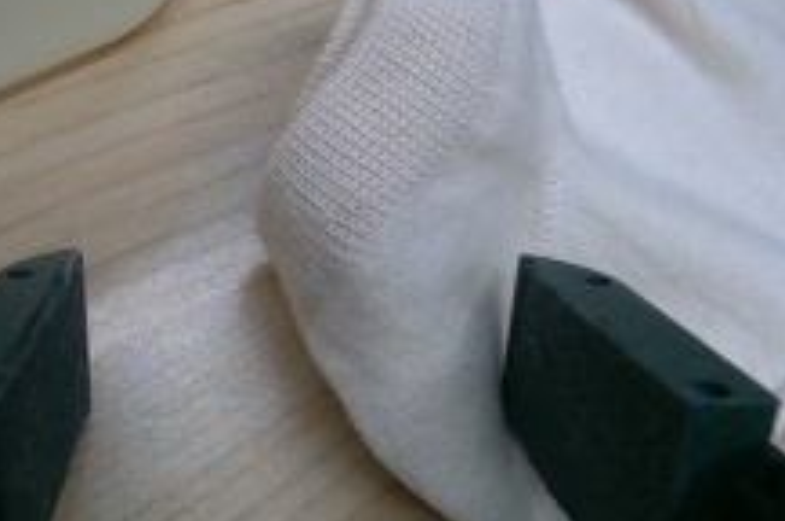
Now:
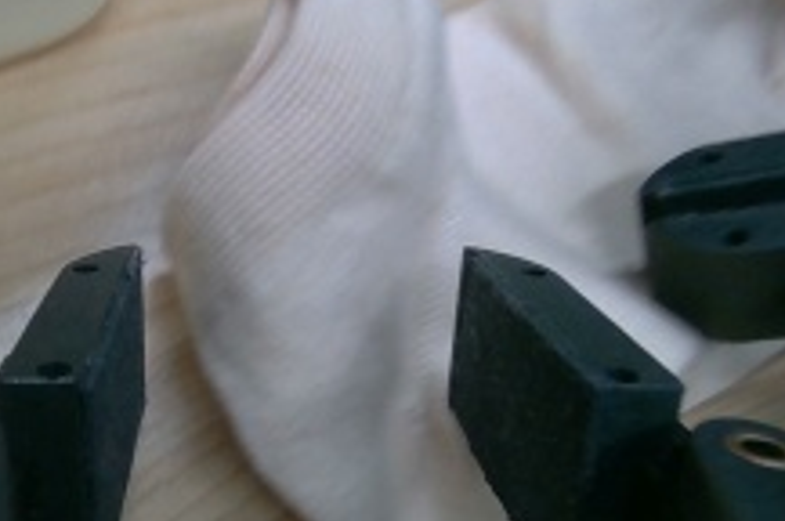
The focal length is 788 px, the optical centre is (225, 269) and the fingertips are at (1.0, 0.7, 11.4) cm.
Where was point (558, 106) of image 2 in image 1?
[668, 49]
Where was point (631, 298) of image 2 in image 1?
[767, 250]
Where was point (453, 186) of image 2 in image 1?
[557, 144]
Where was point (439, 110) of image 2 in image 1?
[537, 67]
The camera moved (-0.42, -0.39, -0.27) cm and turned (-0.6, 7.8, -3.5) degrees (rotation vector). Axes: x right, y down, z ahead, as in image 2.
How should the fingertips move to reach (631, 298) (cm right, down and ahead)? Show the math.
Same point in image 1: (767, 250)
Lens distortion: small
Corrected for the turn = (767, 250) rotated by (0.6, -7.8, 3.5) degrees = (622, 271)
Disparity in y = 271 - 298 = -27 px
Pixels from centre = 271 - 269 = 2 px
Depth = (focal length * move down - pixels from centre * move ahead) / disparity = (788 * (-0.39) - 2 * (-0.27)) / (-27) = (-307.32 - (-0.54)) / (-27) = -306.78 / (-27) = 11.4 cm
Right of the camera = (x - centre x) * depth / focal length = (631 - 225) * 11.4 / 788 = 5.9 cm
Down from the camera = (y - centre y) * depth / focal length = (298 - 269) * 11.4 / 788 = 0.4 cm
Offset = (right, down, depth) - fingertips = (5.9, 0.4, 11.4) - (1.0, 0.7, 11.4) = (4.9, -0.3, 0.0) cm
Is that point where the fingertips would close? maybe
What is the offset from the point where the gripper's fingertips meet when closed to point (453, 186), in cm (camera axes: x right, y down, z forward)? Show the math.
Same point in image 1: (557, 144)
Lens distortion: small
Corrected for the turn = (557, 144) rotated by (0.6, -7.8, 3.5) degrees = (444, 158)
Disparity in y = 158 - 186 = -28 px
Pixels from centre = 158 - 269 = -111 px
Depth = (focal length * move down - pixels from centre * move ahead) / disparity = (788 * (-0.39) - (-111) * (-0.27)) / (-28) = (-307.32 - 29.97) / (-28) = -337.29 / (-28) = 12.0 cm
Right of the camera = (x - centre x) * depth / focal length = (453 - 225) * 12.0 / 788 = 3.5 cm
Down from the camera = (y - centre y) * depth / focal length = (186 - 269) * 12.0 / 788 = -1.3 cm
Offset = (right, down, depth) - fingertips = (3.5, -1.3, 12.0) - (1.0, 0.7, 11.4) = (2.5, -2.0, 0.6) cm
Is that point where the fingertips would close? maybe
